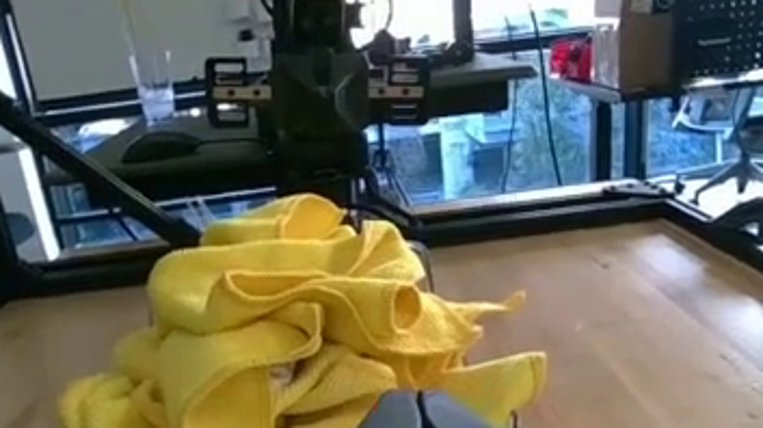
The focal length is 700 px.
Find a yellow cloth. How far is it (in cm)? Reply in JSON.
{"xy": [297, 329], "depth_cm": 28.4}
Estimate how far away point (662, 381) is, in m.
0.459
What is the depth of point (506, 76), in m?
1.106
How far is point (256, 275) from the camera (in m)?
0.287
